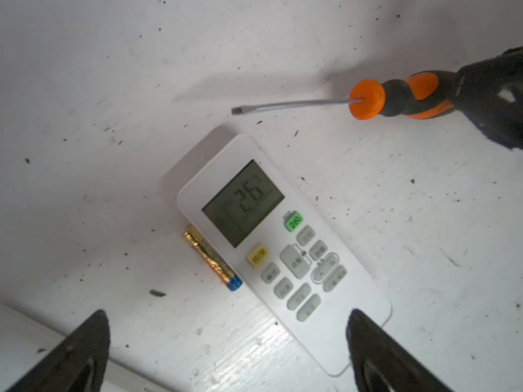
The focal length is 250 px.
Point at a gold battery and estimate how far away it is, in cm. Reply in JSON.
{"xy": [212, 259], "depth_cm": 13.8}
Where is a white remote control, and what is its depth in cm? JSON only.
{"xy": [281, 247], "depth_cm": 13.5}
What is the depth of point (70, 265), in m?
0.139
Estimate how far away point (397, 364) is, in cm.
6.8
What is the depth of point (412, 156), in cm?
15.9
